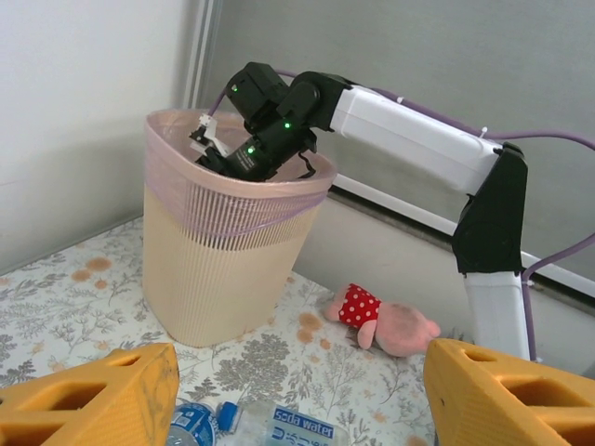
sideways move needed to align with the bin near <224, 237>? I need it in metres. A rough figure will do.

left by 0.09

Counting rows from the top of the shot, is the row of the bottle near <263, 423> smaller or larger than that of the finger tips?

larger

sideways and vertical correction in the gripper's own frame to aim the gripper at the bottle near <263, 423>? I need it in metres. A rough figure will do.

left by 0.04, down by 0.34

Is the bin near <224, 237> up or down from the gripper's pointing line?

down

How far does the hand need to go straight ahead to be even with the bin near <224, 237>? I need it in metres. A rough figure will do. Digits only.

0.34

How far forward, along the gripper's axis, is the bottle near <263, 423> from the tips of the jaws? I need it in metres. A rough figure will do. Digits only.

0.22

